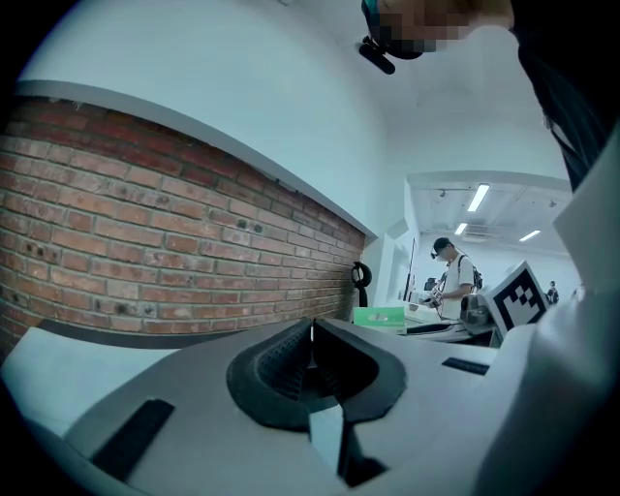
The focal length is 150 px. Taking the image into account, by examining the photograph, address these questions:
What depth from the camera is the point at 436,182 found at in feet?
3.882

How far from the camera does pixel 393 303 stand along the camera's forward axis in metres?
1.513

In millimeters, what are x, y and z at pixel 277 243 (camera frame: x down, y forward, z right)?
(-20, 650, -150)

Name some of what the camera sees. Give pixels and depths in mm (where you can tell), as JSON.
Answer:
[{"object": "person", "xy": [448, 281]}, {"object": "bandage box", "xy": [380, 316], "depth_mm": 167}]

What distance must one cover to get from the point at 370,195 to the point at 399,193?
0.387m

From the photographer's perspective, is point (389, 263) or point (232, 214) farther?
point (389, 263)

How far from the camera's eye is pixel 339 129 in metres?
0.698

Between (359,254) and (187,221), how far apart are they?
124.3 cm

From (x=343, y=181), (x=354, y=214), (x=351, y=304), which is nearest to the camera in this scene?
(x=343, y=181)

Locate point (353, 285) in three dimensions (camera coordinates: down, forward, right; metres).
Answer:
(0.330, 1.245, 0.375)

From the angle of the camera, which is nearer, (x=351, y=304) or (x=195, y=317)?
(x=195, y=317)

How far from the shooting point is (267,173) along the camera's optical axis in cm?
57.3

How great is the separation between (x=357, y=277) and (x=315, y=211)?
57.3cm

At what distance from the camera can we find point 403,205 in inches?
44.94

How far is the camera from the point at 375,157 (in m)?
1.104

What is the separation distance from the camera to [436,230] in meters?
4.548

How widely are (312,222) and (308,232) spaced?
0.201 feet

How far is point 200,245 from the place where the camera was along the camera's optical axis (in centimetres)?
42.0
